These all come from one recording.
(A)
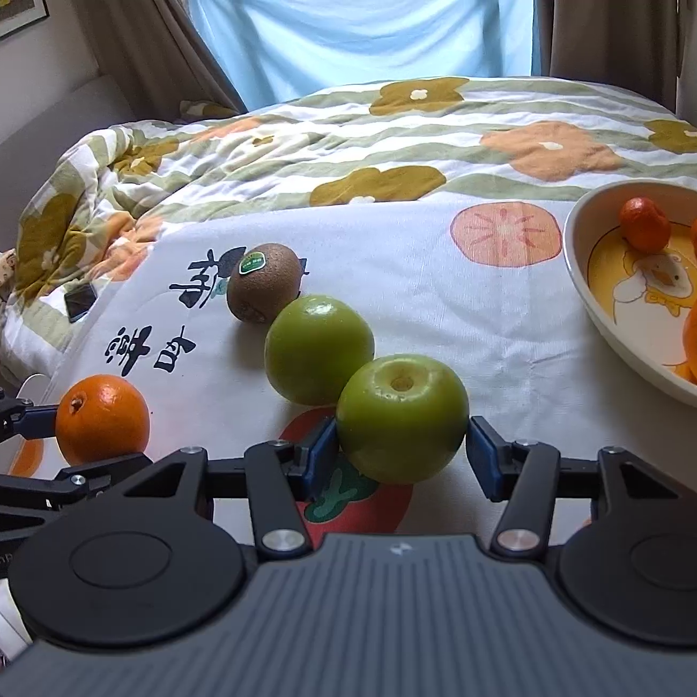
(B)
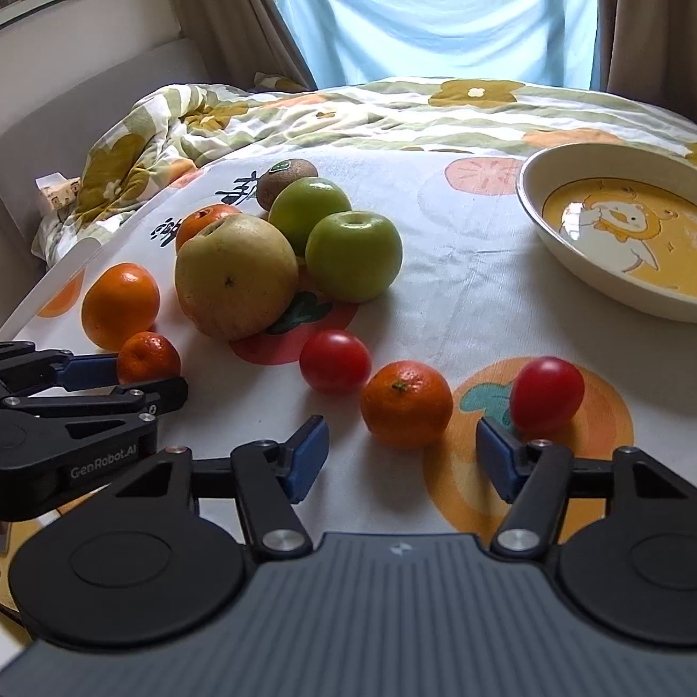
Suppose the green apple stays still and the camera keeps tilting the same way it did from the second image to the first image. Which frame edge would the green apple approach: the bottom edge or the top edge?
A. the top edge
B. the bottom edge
B. the bottom edge
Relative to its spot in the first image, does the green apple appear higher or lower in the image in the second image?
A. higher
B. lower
A. higher
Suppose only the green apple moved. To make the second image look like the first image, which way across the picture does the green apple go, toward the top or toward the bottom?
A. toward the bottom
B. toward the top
A. toward the bottom
